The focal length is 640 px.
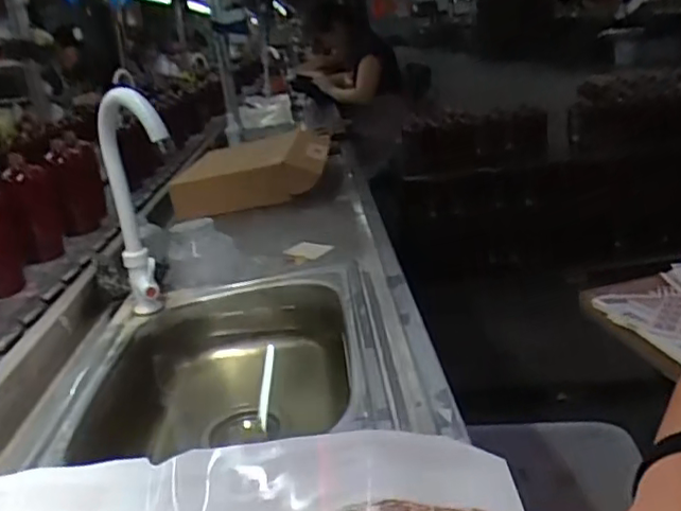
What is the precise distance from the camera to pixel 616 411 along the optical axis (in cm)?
165.0

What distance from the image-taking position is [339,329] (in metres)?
0.916

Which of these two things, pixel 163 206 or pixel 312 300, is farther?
pixel 163 206

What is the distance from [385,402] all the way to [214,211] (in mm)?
879

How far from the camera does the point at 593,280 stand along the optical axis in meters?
2.442

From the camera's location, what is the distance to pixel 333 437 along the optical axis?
0.524 m

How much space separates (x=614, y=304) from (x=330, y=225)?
58.4cm

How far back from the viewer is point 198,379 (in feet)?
2.812

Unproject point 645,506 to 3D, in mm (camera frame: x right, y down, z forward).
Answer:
(126, 103, 263)

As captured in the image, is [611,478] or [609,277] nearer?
[611,478]

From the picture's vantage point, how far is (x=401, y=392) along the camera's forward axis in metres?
0.611

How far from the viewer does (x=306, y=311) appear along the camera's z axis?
95.5cm

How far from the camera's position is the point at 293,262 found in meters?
1.024

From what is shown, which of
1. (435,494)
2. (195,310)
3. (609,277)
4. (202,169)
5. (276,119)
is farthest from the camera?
(276,119)

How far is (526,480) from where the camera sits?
48.32 inches

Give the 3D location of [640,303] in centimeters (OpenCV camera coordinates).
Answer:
(59.3, 9.6, 126.4)

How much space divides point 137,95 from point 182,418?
41.1cm

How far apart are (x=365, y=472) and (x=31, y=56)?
1961 mm

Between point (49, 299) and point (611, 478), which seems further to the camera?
point (611, 478)

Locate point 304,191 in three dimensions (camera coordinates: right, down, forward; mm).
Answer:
(-77, -139, 1386)

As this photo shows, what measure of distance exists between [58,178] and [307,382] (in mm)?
665

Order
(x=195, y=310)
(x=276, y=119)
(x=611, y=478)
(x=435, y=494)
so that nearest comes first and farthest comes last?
1. (x=435, y=494)
2. (x=195, y=310)
3. (x=611, y=478)
4. (x=276, y=119)
